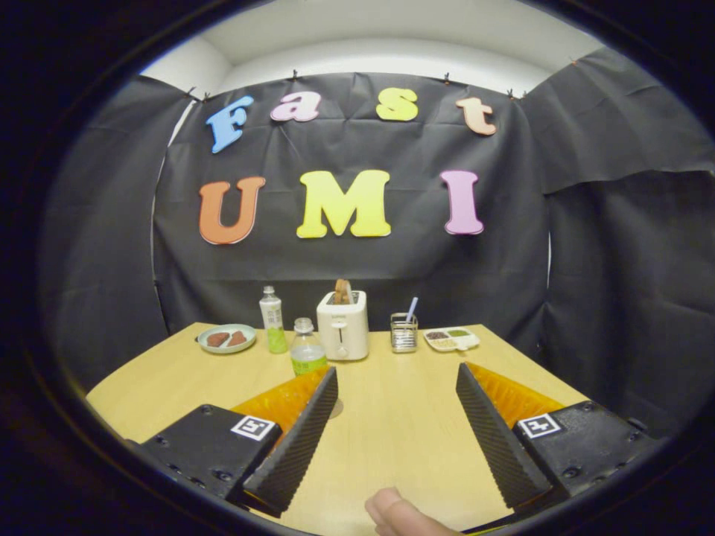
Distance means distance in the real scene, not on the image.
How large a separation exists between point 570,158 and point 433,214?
0.680 metres

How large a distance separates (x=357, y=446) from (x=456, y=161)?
3.521 ft

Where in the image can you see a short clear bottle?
(306, 350)

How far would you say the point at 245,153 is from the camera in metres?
0.802

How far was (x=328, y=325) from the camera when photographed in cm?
58.7

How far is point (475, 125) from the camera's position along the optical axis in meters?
0.784

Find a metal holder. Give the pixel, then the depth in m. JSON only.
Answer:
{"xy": [404, 333], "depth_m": 0.645}

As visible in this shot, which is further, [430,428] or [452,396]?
[452,396]

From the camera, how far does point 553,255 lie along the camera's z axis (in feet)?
2.515

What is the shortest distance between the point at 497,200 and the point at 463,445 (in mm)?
974

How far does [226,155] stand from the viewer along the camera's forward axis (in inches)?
31.39

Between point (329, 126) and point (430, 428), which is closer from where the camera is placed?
point (430, 428)

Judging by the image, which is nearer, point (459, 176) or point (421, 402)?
point (421, 402)

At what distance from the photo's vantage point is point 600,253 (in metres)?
0.512

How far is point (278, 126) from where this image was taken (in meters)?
0.797

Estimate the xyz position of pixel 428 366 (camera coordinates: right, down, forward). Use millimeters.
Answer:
(169, 284, 533)

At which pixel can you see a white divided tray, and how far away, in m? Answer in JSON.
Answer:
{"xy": [451, 339], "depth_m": 0.644}

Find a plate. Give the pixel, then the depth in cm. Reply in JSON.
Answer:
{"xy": [227, 338], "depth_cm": 66.0}

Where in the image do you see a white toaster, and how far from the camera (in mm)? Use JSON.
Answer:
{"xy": [342, 324], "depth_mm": 581}

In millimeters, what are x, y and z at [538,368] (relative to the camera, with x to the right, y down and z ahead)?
(439, 296, 420)

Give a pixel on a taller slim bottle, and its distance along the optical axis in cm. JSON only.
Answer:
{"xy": [272, 321], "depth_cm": 61.5}

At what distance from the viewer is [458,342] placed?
0.612m

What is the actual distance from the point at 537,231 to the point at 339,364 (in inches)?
37.32
